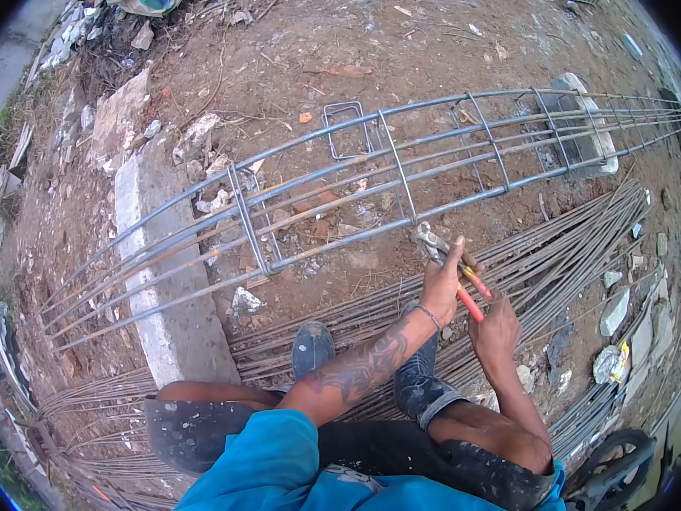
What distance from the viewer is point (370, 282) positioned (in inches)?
23.93

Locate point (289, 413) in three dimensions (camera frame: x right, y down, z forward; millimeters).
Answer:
(-58, 182, 261)

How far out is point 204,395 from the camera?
0.802 feet

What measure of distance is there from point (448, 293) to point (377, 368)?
0.135 meters

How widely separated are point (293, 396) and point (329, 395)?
0.157 feet

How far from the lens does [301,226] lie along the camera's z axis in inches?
23.89

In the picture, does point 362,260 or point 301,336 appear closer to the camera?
point 301,336

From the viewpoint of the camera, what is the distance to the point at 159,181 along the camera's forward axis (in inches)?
18.61

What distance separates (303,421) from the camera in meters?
0.252

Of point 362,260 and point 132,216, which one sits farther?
point 362,260

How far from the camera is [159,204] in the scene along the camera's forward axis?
18.20 inches

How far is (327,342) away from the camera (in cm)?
53.4

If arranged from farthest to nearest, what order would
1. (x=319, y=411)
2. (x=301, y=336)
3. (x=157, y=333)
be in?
(x=301, y=336), (x=157, y=333), (x=319, y=411)

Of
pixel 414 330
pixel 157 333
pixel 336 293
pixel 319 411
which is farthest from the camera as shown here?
pixel 336 293

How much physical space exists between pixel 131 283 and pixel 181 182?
295mm

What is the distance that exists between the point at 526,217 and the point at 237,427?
2.565ft

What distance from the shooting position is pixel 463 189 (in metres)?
0.588

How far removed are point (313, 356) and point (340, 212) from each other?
0.328 metres

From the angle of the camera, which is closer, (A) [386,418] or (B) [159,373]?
(B) [159,373]

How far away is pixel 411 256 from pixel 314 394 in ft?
1.346

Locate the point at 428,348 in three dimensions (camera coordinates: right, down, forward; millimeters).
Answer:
(191, 199, 515)

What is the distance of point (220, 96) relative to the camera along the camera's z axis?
61.0 centimetres

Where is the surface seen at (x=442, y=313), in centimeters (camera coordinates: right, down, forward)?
(13.7, 7.6, 32.6)
